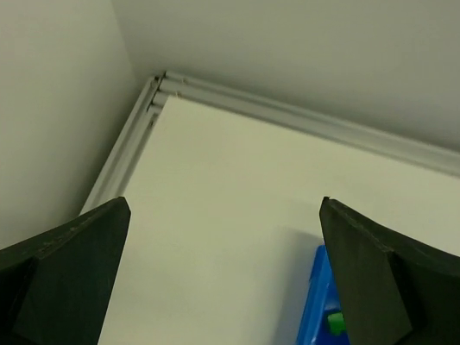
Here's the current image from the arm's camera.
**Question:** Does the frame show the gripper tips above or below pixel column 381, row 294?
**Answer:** above

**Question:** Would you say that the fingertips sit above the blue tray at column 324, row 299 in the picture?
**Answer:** yes

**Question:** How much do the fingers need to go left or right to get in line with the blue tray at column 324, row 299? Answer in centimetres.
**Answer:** right by 10.1

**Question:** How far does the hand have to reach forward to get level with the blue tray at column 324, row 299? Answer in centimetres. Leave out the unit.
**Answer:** 3.9

